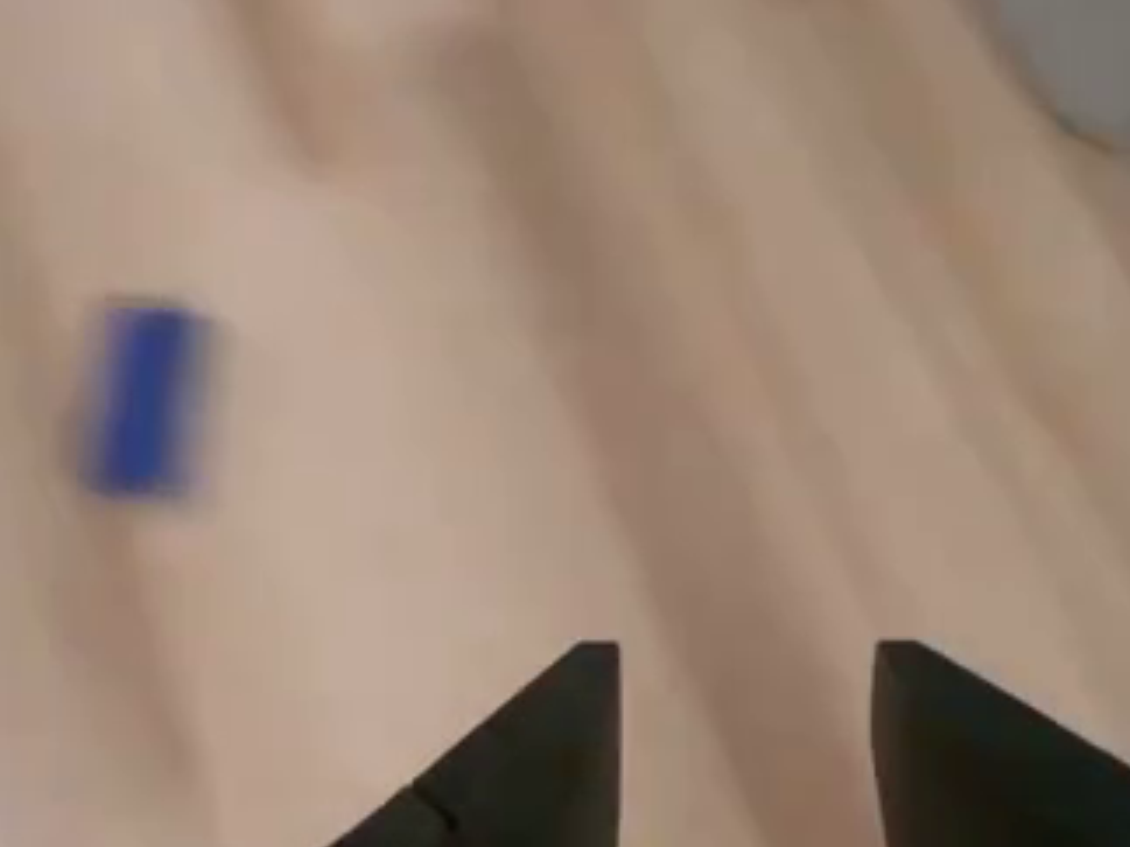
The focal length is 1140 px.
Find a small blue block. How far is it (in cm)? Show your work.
Location: (155, 337)
Edges: (134, 494), (158, 307)
Apparent span = √((158 − 134)² + (494 − 307)²) = 189 px
True span ≈ 4.8 cm
Depth = focal length × true span / apparent span = 1140 × 4.8 / 189 = 29.0 cm
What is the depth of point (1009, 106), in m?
0.298
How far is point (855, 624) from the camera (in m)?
0.265
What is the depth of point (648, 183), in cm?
29.3
